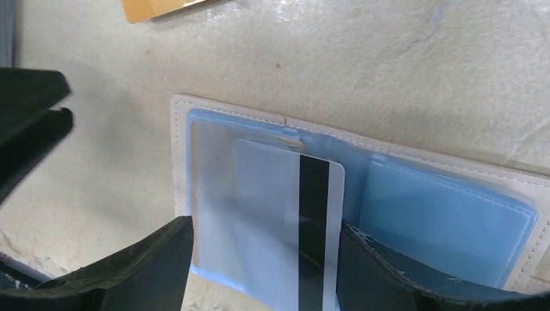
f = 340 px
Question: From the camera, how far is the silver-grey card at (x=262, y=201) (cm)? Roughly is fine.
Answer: The silver-grey card at (x=262, y=201) appears at a camera distance of 15 centimeters.

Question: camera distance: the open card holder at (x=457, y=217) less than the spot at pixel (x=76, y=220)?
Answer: yes

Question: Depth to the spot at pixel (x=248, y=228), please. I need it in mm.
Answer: The estimated depth of the spot at pixel (x=248, y=228) from the camera is 159 millimeters.

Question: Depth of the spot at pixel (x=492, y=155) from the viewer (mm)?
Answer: The spot at pixel (x=492, y=155) sits 120 millimeters from the camera.

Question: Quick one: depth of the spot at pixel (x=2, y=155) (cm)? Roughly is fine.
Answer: The distance from the camera to the spot at pixel (x=2, y=155) is 14 centimeters.

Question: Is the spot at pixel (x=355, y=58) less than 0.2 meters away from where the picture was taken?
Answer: yes

